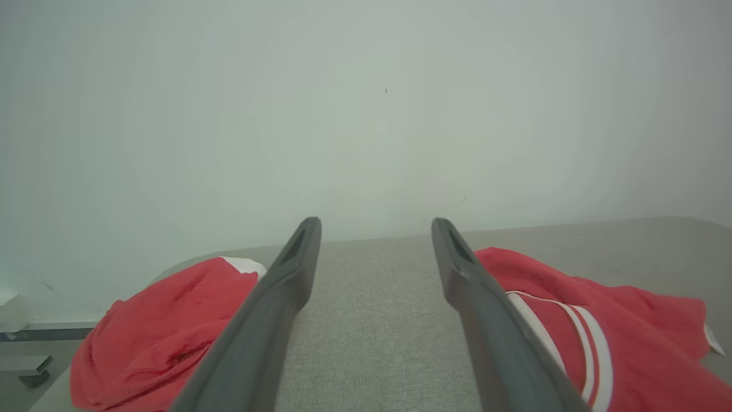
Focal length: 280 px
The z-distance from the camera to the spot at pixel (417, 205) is 656 millimetres.
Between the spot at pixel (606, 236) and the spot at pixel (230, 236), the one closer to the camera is the spot at pixel (606, 236).
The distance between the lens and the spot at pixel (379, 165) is 615 millimetres.
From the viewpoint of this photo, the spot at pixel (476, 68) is 562 millimetres away.
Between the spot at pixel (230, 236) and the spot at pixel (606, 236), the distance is 756 millimetres.
